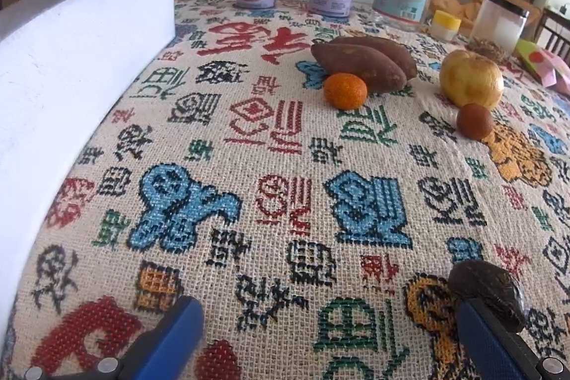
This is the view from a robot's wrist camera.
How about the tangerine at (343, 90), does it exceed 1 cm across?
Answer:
yes
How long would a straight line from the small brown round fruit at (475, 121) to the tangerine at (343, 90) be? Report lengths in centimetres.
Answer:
roughly 10.8 cm
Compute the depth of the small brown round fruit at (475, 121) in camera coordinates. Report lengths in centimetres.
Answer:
roughly 21.7 cm
